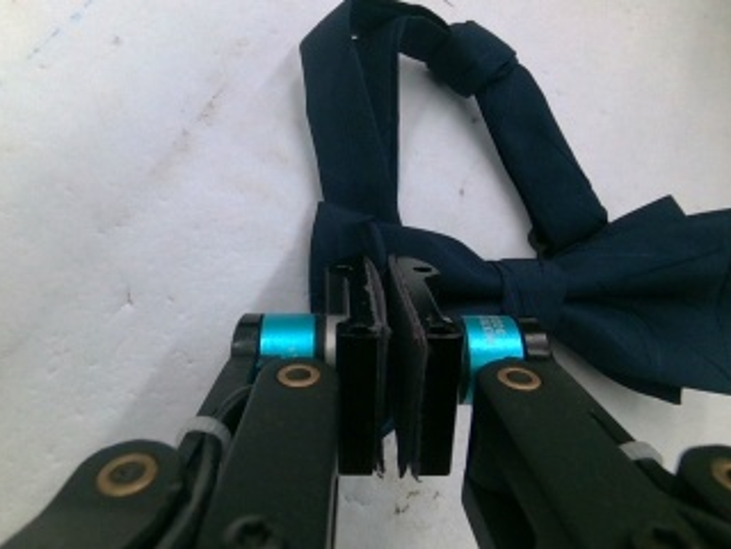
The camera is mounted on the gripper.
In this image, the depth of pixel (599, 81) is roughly 184 mm.
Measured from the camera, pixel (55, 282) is 97 mm away.
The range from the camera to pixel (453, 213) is 141 mm.
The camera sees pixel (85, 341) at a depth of 96 mm.
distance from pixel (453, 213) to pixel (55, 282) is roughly 100 mm
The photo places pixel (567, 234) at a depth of 139 mm.
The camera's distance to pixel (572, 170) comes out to 140 mm.
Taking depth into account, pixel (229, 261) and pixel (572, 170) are 95 mm apart.
